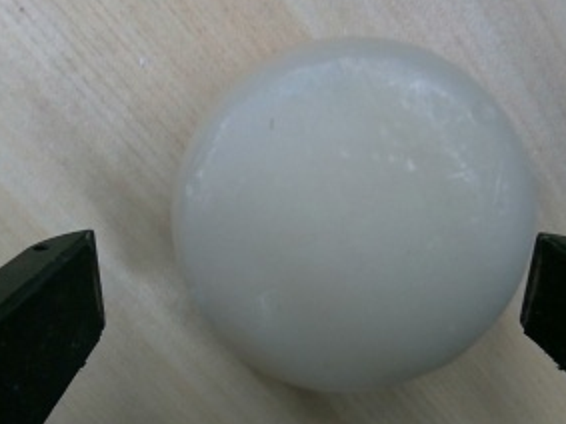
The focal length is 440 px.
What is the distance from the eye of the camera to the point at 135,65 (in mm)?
102

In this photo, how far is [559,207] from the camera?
112mm

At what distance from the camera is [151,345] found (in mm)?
119

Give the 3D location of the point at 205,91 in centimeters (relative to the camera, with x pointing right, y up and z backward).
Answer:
(-1.9, 2.9, -10.3)

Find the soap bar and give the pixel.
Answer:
(355, 209)

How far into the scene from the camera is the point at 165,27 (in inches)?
3.93

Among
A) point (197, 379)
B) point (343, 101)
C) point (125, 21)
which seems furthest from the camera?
point (197, 379)

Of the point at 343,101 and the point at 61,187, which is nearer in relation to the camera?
the point at 343,101

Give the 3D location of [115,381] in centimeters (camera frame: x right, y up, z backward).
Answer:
(-4.8, -4.8, -12.2)

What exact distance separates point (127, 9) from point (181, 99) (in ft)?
0.076

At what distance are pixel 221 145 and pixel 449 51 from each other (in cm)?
6.3

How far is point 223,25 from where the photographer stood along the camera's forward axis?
100 millimetres

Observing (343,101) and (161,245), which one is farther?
(161,245)

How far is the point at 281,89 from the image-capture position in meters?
0.072

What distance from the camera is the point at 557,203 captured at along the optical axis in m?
0.112

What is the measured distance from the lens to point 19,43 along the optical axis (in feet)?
0.328

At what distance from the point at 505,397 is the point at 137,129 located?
0.412 ft

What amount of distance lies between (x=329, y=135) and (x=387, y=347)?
0.127ft
